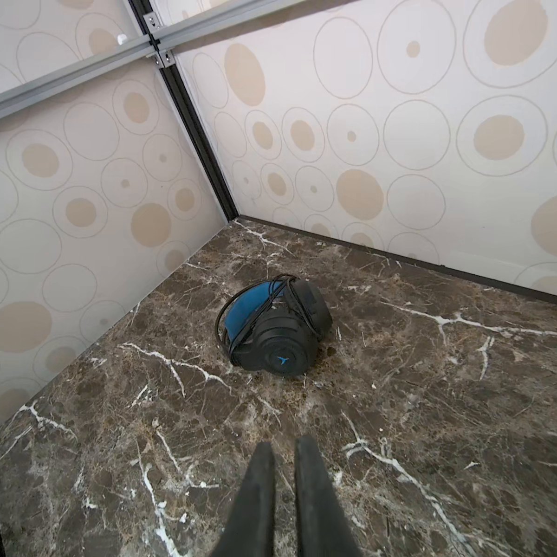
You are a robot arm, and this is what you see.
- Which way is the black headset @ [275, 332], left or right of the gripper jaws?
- Left
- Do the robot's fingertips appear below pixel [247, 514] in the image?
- No
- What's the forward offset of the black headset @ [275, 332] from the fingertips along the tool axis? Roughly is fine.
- 30 cm
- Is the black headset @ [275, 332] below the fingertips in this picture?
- No
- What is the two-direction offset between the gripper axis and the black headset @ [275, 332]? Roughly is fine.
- 1 cm left / 18 cm down
